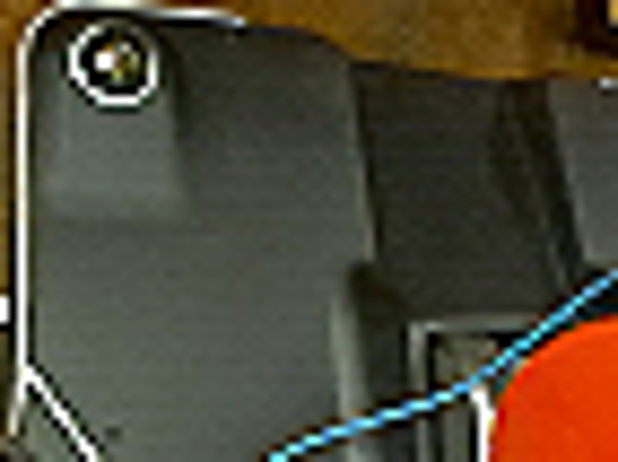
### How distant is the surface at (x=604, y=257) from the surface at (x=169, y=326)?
Around 35.3 centimetres

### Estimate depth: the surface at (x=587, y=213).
Around 63.8 centimetres

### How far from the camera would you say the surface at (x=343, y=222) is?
Around 54.6 centimetres

